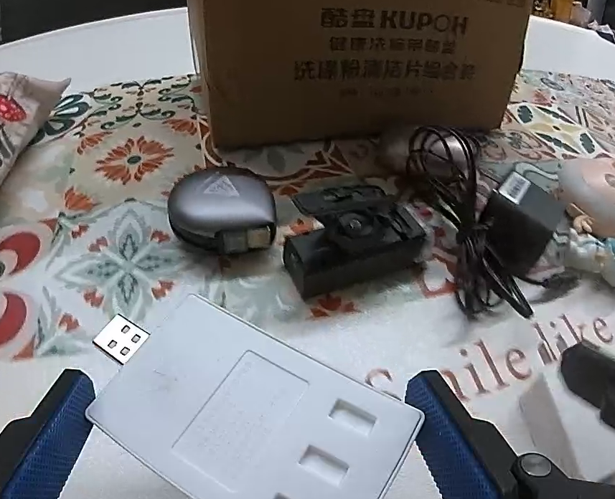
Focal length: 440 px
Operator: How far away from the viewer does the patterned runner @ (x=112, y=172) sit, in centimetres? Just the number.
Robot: 26.4
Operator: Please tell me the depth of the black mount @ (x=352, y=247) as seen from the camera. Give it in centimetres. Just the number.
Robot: 19.3
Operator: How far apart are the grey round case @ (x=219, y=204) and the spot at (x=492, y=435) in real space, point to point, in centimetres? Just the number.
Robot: 15.7
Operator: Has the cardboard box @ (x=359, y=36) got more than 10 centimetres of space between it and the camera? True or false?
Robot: True
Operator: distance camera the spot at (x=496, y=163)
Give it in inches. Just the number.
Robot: 11.7
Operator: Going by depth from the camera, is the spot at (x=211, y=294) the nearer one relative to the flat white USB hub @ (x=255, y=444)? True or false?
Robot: False
